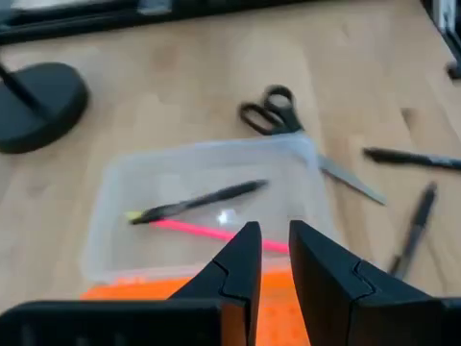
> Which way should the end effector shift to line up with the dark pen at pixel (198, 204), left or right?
left
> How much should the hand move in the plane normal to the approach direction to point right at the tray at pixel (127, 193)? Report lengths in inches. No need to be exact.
left by 6 in, down by 3 in
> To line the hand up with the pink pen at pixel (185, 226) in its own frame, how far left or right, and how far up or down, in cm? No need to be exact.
left by 7 cm, down by 10 cm
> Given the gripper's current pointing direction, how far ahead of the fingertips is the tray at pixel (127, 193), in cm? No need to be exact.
about 22 cm
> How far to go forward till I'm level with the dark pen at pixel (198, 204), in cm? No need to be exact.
about 20 cm
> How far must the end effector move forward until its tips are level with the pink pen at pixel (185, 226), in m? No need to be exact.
about 0.18 m
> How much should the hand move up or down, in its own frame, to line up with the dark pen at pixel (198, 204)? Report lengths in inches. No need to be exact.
down by 3 in
